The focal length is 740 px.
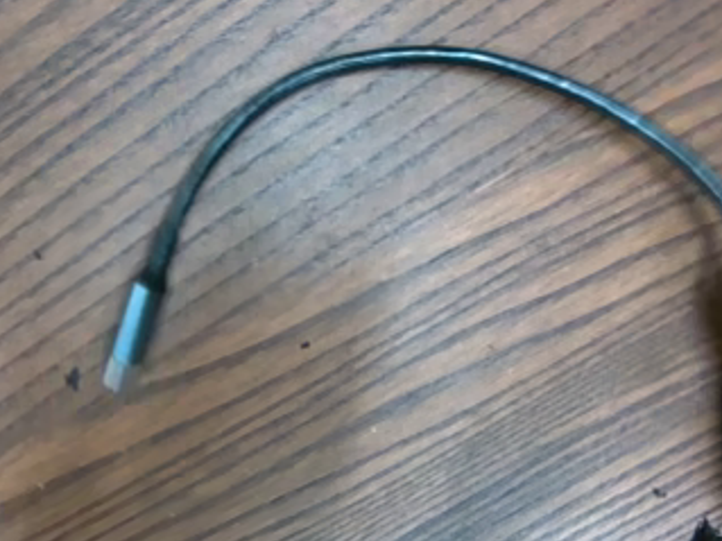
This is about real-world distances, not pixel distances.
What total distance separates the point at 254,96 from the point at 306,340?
0.067m

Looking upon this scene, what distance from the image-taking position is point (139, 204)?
0.195 m

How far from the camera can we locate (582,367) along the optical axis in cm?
20.6

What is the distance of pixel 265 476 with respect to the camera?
0.198m

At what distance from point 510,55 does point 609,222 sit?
0.053 metres

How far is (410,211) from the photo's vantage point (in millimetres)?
202

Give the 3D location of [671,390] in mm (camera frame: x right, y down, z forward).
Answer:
(87, 34, 209)

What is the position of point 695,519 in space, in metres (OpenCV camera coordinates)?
(0.095, 0.071, 0.209)

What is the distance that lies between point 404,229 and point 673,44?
3.58 inches

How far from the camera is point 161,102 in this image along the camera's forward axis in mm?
196

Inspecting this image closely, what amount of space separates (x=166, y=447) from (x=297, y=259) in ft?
0.204

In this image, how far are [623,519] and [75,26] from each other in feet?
0.662

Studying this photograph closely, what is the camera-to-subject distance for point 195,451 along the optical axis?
0.196 metres

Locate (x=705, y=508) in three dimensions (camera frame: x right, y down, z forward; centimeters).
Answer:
(9.8, 6.8, 20.9)

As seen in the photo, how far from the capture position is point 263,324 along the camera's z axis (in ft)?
0.650

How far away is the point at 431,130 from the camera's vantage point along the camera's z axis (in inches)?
7.97

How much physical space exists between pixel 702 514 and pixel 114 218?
18.4 centimetres

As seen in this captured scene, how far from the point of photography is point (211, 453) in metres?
0.197
